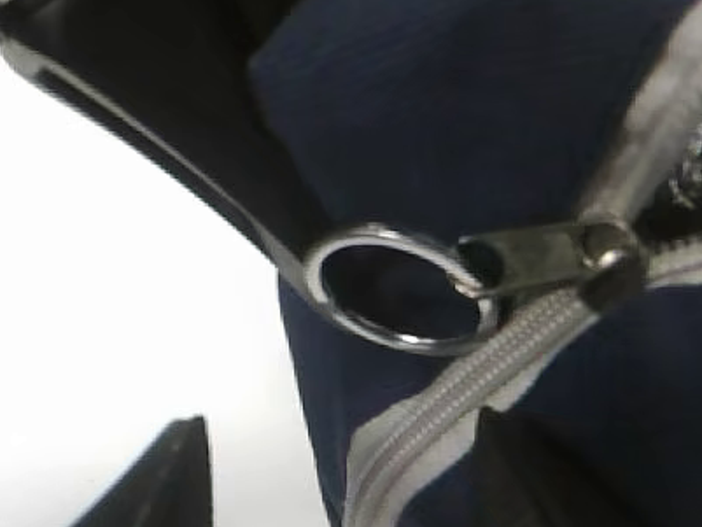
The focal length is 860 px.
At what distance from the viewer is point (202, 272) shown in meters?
0.321

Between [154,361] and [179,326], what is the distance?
0.015 meters

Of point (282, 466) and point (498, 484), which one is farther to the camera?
point (282, 466)

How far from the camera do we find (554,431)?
0.118 meters

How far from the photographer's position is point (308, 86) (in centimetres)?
12.1

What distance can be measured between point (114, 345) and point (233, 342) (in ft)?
0.149

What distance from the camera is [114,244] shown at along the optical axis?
33.3 centimetres

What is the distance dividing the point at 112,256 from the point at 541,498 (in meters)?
0.265

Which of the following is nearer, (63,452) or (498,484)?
(498,484)

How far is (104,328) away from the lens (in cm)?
31.9

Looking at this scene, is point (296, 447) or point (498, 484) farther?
point (296, 447)

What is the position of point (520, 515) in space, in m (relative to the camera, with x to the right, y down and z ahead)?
(0.018, 0.027, 0.092)

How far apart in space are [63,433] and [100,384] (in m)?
0.021

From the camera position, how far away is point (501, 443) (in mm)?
104

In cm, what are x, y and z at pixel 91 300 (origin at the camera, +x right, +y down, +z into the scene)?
(-9.8, 1.4, 32.4)

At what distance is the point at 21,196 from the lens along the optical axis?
1.145ft

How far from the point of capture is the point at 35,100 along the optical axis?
0.367 m

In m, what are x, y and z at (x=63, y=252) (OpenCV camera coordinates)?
(-0.112, -0.004, 0.335)

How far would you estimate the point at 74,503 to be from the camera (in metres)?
0.294

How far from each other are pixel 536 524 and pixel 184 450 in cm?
4.3
